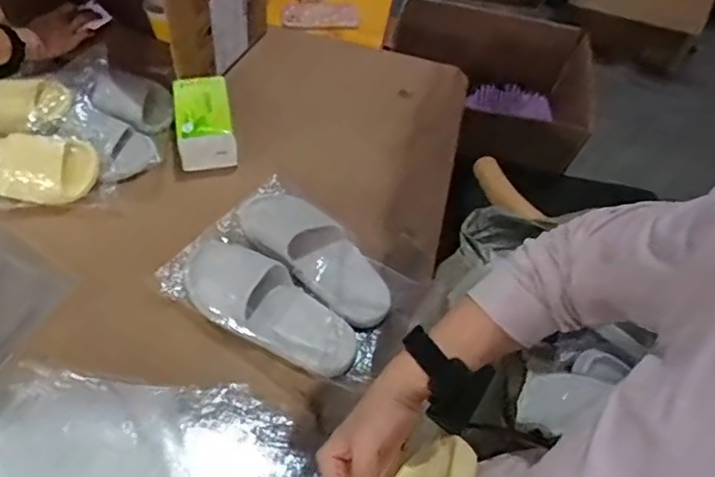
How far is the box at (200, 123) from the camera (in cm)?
91.3
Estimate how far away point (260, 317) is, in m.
0.720
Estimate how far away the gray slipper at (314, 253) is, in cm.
82.2
